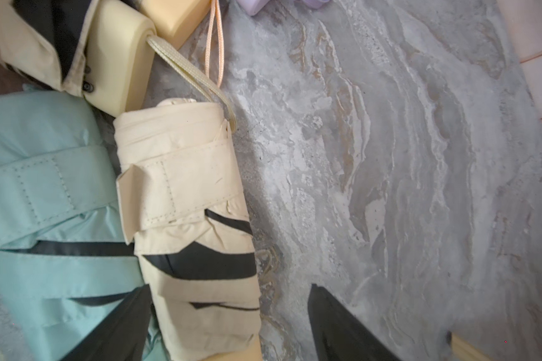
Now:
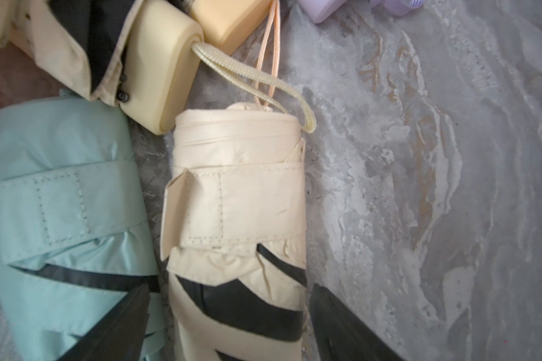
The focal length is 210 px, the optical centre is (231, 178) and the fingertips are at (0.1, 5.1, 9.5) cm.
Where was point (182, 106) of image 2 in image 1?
[143, 93]
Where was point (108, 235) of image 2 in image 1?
[92, 210]
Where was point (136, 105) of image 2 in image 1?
[101, 94]
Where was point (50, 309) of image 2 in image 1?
[47, 280]
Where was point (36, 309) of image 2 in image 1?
[33, 283]
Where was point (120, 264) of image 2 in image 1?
[106, 233]
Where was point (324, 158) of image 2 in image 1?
[270, 129]
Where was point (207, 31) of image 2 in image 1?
[158, 25]
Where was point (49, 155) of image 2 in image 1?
[25, 145]
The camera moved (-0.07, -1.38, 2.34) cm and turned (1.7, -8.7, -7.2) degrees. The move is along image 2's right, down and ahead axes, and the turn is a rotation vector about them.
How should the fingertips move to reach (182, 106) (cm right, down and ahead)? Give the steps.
In image 1: (143, 93)
Lens distortion: small, but non-square pixels can throw off triangulation
Depth by eye ≈ 12.1 cm
Right of the camera ≈ -2.8 cm
Down from the camera ≈ -3.9 cm
Offset = (right, down, depth) − fingertips = (-2.8, -3.9, 12.1) − (0.1, 5.1, 9.5) = (-2.9, -9.0, 2.6) cm
Between the fingers? no
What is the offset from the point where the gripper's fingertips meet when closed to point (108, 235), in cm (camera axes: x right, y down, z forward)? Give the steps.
In image 1: (92, 210)
Lens distortion: small
With the camera's turn undone = (92, 210) rotated by (-1.7, 8.7, 7.2) degrees = (131, 199)
Shift in y = 199 − 235 = -36 px
Pixels from centre = 199 − 178 = 21 px
Depth = (focal length × move down − pixels from centre × move ahead) ÷ shift = (210 × (-1.38) − 21 × 2.34) ÷ (-36) = (-289.8 − 49.14) ÷ (-36) = -338.94 ÷ (-36) = 9.4 cm
Right of the camera ≈ -5.5 cm
Down from the camera ≈ 2.4 cm
Offset = (right, down, depth) − fingertips = (-5.5, 2.4, 9.4) − (0.1, 5.1, 9.5) = (-5.6, -2.7, -0.1) cm
Between the fingers? no
